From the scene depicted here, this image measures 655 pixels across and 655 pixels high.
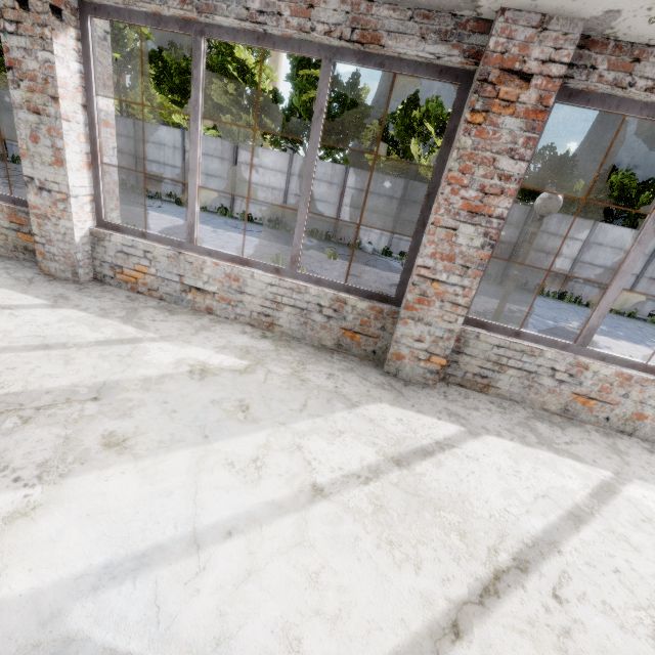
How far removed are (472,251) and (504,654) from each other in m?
2.74

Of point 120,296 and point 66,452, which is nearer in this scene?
point 66,452

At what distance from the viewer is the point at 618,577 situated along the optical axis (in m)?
2.03

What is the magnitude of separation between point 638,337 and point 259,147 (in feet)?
61.7

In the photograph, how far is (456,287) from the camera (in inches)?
125

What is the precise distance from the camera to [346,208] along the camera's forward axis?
17281 mm

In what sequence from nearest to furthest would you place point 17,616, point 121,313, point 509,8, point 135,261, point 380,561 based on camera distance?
point 17,616 < point 380,561 < point 509,8 < point 121,313 < point 135,261

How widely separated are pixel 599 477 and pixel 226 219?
696 inches

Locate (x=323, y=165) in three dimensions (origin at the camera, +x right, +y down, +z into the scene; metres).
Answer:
(-0.18, -8.30, 16.77)

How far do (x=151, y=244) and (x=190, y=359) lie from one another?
1710 millimetres

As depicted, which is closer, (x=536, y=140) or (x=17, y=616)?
(x=17, y=616)

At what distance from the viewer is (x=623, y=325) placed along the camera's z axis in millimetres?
13734

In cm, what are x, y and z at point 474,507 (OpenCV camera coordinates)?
(102, 125, 228)

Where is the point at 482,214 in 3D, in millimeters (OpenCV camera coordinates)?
(1372, -1001, 2898)

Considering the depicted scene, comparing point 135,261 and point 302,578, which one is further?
point 135,261

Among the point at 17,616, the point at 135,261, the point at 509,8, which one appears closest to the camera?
the point at 17,616

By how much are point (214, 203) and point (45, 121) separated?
1641 cm

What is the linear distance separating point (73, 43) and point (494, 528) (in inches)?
224

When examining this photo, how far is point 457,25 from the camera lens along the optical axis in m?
2.62

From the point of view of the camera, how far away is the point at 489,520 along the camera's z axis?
221 cm

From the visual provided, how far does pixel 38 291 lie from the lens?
3775 millimetres

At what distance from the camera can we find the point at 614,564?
2.10 m

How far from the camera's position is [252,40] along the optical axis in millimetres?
3051
